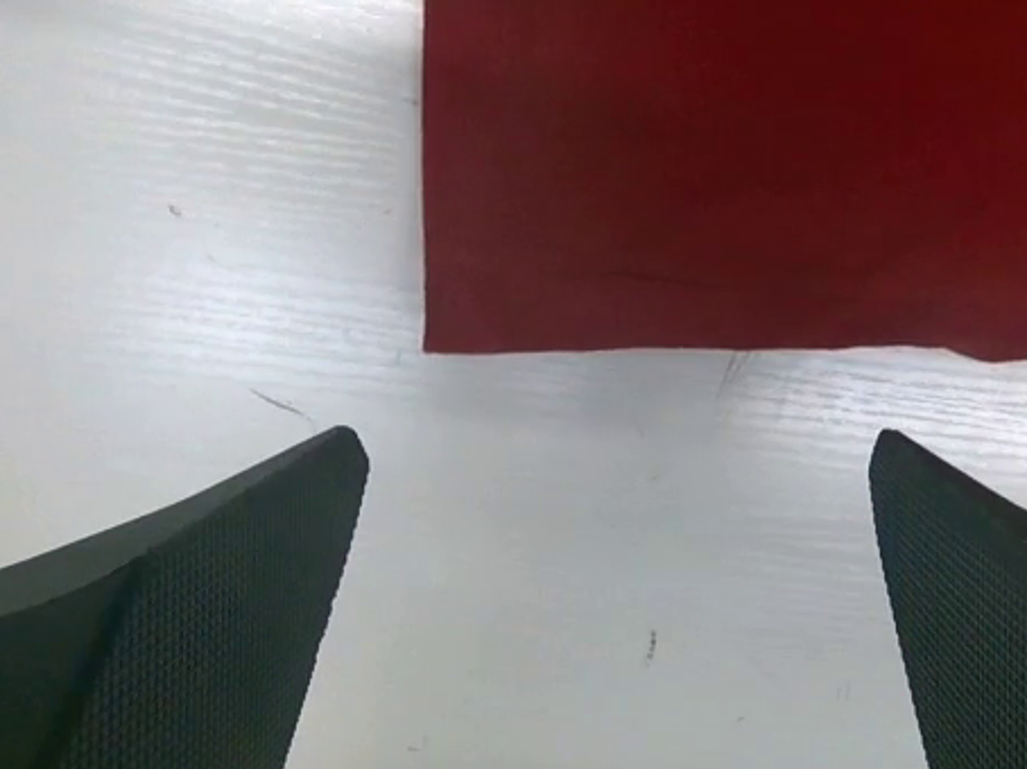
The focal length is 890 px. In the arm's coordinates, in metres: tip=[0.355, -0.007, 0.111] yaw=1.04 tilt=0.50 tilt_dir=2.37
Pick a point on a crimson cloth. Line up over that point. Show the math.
Crimson cloth: pixel (976, 73)
Going straight down, the gripper lands at: (579, 264)
Offset right in the picture ≈ 0.105 m
Offset up in the picture ≈ 0.049 m
Picture right, in the arm's axes = (cos(yaw), sin(yaw)) = (cos(1.04), sin(1.04)) = (0.506, 0.862)
Picture up, in the arm's axes = (-sin(yaw), cos(yaw)) = (-0.862, 0.506)
Move = offset right · picture right + offset up · picture up = 0.105 · (0.506, 0.862) + 0.049 · (-0.862, 0.506) = (0.011, 0.115) m
Goal = tip + move = (0.355, -0.007) + (0.011, 0.115) = (0.366, 0.108) m
Length of the move = √(0.011² + 0.115²) = 0.116 m
Already lined up (within 0.02 m)? 0.116 ≥ 0.02, so no
